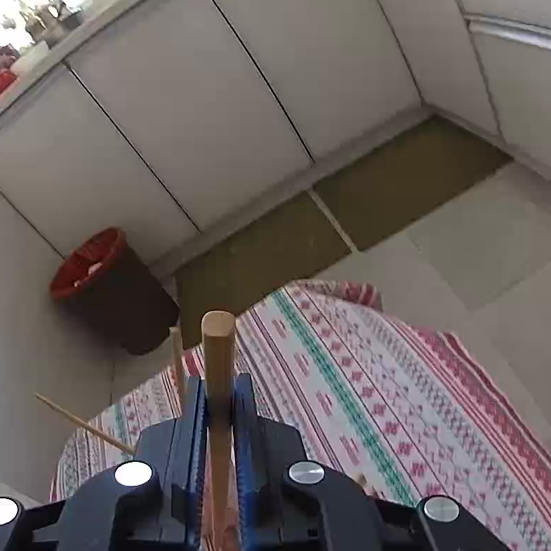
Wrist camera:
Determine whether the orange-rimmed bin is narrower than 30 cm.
yes
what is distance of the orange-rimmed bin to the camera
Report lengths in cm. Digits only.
106.4
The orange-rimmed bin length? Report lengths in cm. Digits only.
37.0
